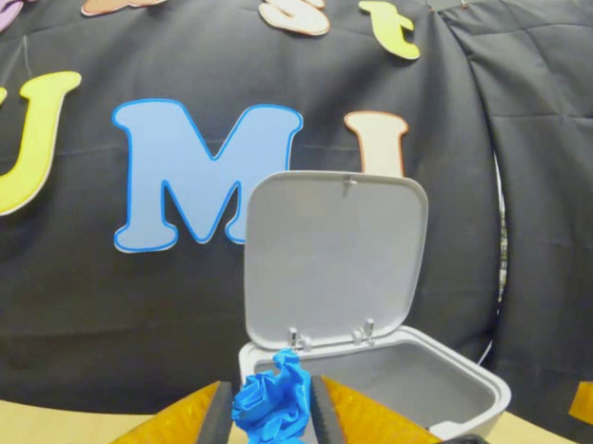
- Out of pixel column 65, row 225 and pixel column 238, row 101, which one is the farther away? Reply in plain English.
- Pixel column 238, row 101 is farther.
- Quick one: how much further out is pixel column 478, row 179 than pixel column 142, row 373? Reply in plain English.
- Roughly 29.9 cm farther from the camera.
- what depth is pixel column 96, row 432 at
Reply in plain English.
- Around 33.8 cm.
- Say the depth of pixel column 268, row 410. Reply in plain English.
- Roughly 11.4 cm from the viewpoint.
- Tell me the distance from the viewpoint to pixel column 192, row 156. Reply in plain English.
- It's 57.6 cm away.
- How far is pixel column 96, row 432 to pixel column 478, row 179? Reply in plain English.
- Just about 118.8 cm.
- Work out how far pixel column 65, row 225 is from pixel column 238, row 101. Reply in plain English.
- 47.3 cm
